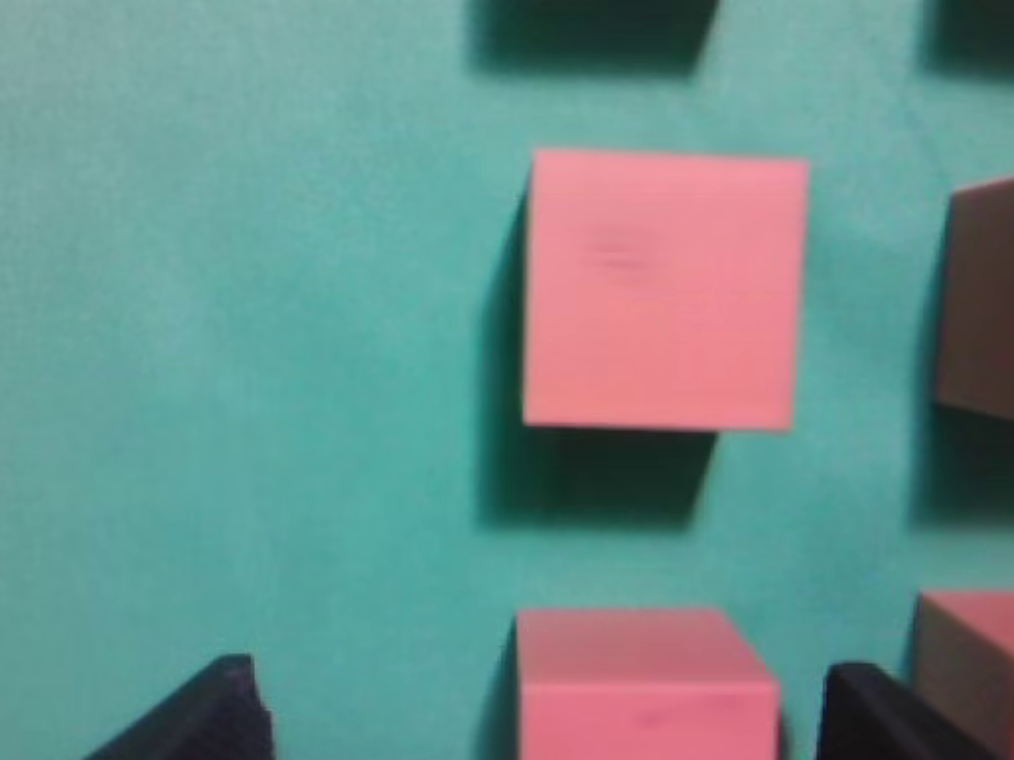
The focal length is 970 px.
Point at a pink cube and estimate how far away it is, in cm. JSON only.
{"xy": [665, 257], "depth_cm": 10.8}
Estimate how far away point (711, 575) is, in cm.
14.1
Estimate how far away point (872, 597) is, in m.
0.143
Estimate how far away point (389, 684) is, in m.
0.141
